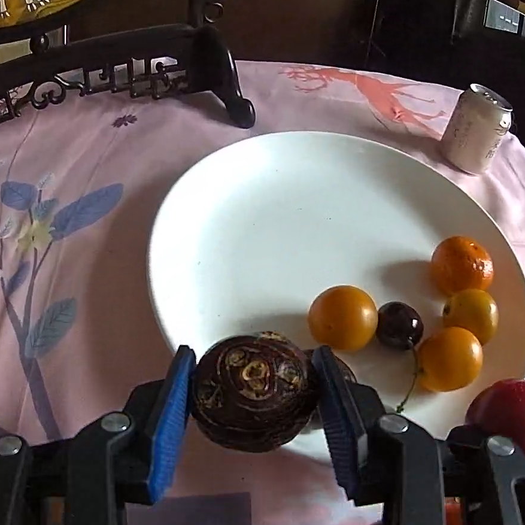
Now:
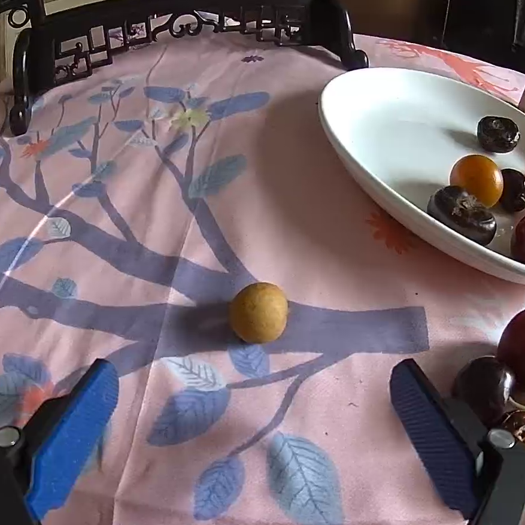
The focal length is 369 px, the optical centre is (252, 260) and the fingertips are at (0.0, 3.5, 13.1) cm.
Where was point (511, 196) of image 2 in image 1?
[389, 333]
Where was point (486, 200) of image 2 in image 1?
[350, 346]
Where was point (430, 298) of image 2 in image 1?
[258, 483]
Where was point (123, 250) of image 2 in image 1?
out of view
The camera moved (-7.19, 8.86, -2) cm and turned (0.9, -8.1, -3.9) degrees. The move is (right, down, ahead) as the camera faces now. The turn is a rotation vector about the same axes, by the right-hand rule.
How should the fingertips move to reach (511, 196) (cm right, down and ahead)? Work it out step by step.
In image 1: (389, 333)
Lens distortion: too large to triangulate
Estimated depth ≈ 19.9 cm
Right of the camera ≈ 17.2 cm
Down from the camera ≈ -4.3 cm
From the fingertips = (right, down, depth) - fingertips = (17.2, -4.3, 19.9) - (0.0, 3.5, 13.1) = (17.2, -7.8, 6.8) cm
Between the fingers? no
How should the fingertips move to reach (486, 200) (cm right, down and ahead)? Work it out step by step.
In image 1: (350, 346)
Lens distortion: too large to triangulate
Estimated depth ≈ 19.2 cm
Right of the camera ≈ 14.4 cm
Down from the camera ≈ -3.7 cm
From the fingertips = (right, down, depth) - fingertips = (14.4, -3.7, 19.2) - (0.0, 3.5, 13.1) = (14.4, -7.2, 6.1) cm
Between the fingers? no
